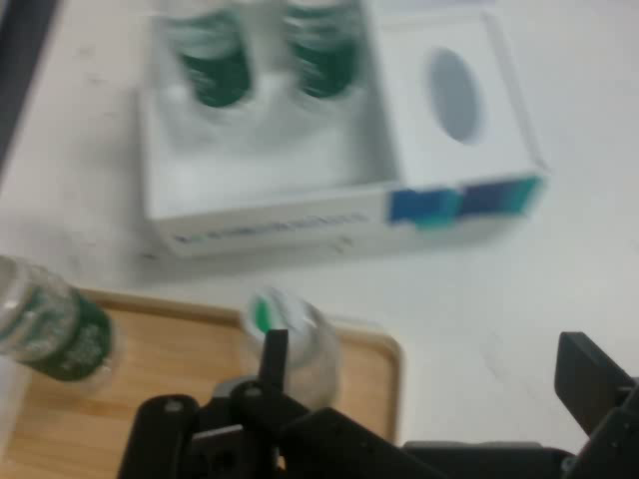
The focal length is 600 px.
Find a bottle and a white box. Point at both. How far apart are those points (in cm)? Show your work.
Bottle: at (54, 331), depth ≈ 37.0 cm
White box: at (429, 145), depth ≈ 46.1 cm
Offset in the image plane ≈ 27.6 cm
Depth offset = 46.1 - 37.0 = 9.1 cm
Total distance = √(offset in the image plane² + depth offset²) = √(27.6² + 9.1²) = 29.1 cm
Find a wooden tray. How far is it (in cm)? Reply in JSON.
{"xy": [183, 348], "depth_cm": 47.7}
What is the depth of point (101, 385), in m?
0.47
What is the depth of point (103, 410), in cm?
46.2
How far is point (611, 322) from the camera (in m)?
0.47
